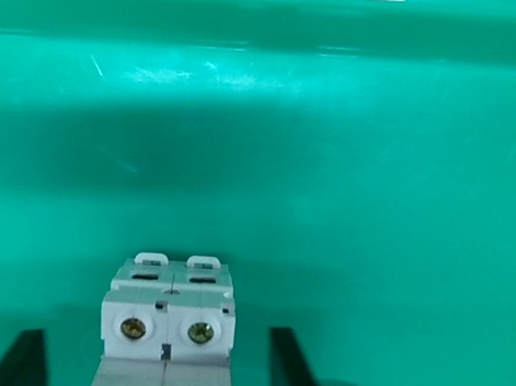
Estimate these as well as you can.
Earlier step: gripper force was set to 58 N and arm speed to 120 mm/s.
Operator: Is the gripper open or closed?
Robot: It is open.
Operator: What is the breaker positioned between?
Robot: The breaker is between the two dark gripper fingers.
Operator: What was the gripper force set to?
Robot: The gripper force was set to 58 N.
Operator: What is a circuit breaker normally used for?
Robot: It cuts off the electricity when a circuit is overloaded or shorted.
